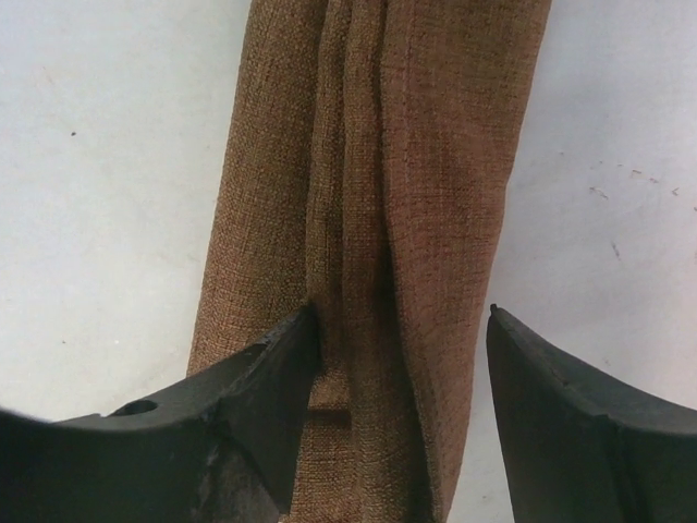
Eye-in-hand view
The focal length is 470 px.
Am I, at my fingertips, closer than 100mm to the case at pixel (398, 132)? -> yes
